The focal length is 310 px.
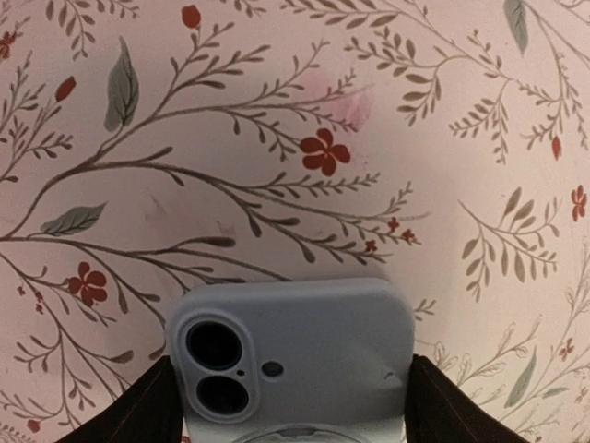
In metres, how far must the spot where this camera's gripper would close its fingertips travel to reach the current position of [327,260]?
0.040

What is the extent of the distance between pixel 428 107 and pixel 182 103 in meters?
0.080

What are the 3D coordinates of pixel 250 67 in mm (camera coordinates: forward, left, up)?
(90, 13, 46)

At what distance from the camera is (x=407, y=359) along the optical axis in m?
0.087

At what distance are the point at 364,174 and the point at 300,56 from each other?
0.140 feet

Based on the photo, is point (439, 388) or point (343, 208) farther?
point (343, 208)

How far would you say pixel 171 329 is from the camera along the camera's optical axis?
0.085 meters

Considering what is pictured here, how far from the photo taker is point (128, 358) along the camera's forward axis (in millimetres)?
94

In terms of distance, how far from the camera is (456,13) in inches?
3.69

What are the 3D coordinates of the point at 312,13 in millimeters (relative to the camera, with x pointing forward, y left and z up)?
(90, -7, 68)

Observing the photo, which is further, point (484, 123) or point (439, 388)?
point (484, 123)

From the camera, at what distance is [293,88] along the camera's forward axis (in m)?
0.091

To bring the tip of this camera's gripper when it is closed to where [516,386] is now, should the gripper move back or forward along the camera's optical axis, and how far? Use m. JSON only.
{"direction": "forward", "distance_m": 0.018}

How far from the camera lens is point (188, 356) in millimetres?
83

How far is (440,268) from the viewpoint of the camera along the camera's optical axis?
10.1 centimetres

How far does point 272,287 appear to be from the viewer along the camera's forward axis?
0.090m

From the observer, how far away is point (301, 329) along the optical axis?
8.4 centimetres

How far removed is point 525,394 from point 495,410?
2.1 centimetres

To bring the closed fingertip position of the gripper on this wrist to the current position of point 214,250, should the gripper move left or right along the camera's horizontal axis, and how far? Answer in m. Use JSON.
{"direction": "left", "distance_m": 0.024}

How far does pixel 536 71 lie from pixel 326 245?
0.121 meters

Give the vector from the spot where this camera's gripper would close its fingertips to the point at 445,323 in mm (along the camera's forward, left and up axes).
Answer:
(10, -57, 12)

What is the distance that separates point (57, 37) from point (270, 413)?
0.151 meters

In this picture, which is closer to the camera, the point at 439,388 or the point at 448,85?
the point at 439,388

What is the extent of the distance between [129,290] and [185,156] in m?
0.047

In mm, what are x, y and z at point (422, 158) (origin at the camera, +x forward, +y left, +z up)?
(97, -43, 20)
